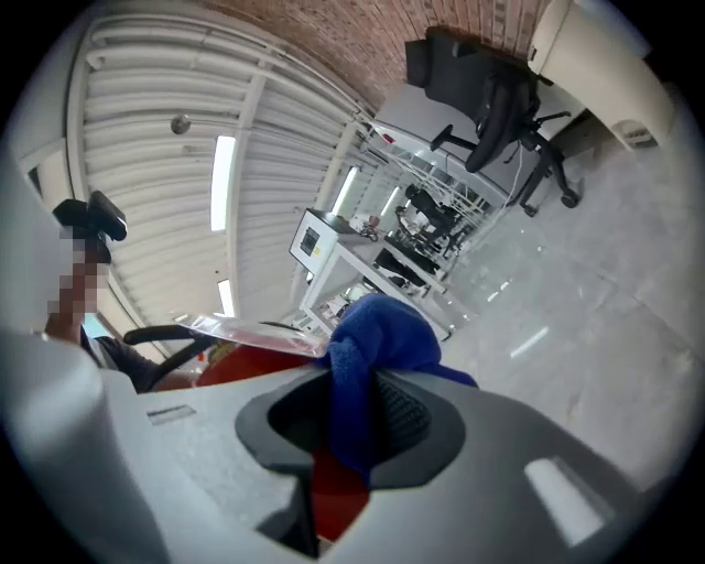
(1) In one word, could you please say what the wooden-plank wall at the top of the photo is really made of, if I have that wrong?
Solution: Brick
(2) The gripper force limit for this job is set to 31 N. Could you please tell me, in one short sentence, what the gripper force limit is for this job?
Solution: The gripper force limit is 31 N.
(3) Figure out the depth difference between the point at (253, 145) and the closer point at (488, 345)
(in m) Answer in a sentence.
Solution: Seen from the camera, the point at (253, 145) lies further off than the point at (488, 345) by about 1.269 m.
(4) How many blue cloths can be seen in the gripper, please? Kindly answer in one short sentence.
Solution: There is one blue cloth in the gripper.
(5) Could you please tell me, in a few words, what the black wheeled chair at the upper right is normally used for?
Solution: Sitting at a desk
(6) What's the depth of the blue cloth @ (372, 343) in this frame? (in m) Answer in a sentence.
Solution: The estimated depth of the blue cloth @ (372, 343) from the camera is 0.099 m.
